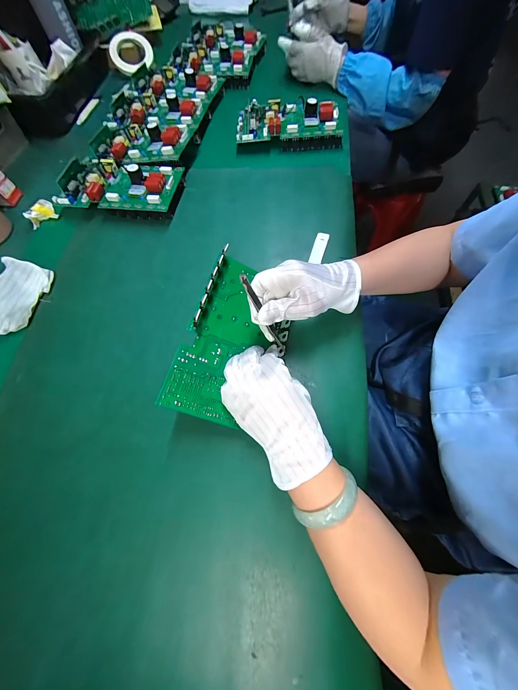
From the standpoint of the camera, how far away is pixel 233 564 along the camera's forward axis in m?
0.266

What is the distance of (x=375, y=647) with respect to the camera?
0.217 metres

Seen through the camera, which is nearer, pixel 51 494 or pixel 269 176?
pixel 51 494

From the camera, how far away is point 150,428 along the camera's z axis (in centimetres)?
32.8

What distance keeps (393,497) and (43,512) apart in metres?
0.472

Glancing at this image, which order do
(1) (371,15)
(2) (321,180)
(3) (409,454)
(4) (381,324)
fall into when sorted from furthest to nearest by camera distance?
(1) (371,15), (2) (321,180), (4) (381,324), (3) (409,454)

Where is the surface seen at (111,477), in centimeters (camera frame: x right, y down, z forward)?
(-17.9, 16.1, 30.4)

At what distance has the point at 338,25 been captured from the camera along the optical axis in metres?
0.729

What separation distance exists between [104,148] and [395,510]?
877mm

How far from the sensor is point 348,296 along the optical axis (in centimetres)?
30.1

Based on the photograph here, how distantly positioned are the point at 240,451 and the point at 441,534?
31.0 cm

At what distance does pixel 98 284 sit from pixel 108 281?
0.65 inches

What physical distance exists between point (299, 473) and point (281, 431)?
0.041 meters

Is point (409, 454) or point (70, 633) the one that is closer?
point (70, 633)

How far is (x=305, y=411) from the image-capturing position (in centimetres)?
25.5

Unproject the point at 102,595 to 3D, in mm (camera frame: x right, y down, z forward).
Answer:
(-167, 267, 266)

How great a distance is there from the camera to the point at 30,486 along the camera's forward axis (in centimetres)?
30.5

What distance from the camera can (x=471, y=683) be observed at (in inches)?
6.77

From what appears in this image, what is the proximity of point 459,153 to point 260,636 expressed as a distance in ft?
3.974

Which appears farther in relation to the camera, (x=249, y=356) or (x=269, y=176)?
(x=269, y=176)

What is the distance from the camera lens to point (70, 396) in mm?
341

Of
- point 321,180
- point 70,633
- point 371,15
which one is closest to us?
point 70,633

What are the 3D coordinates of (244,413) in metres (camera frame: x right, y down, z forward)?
(-0.016, 0.072, 0.263)
